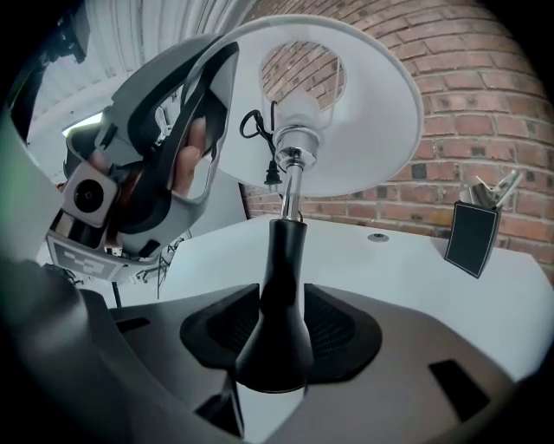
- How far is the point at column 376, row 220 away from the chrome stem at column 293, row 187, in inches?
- 16.2in
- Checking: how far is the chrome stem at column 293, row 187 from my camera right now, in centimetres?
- 11.7cm
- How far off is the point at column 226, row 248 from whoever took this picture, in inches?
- 18.5in
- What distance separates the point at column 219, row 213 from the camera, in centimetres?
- 102.5cm
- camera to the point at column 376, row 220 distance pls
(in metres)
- 0.379m
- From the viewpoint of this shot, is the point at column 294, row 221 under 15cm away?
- yes
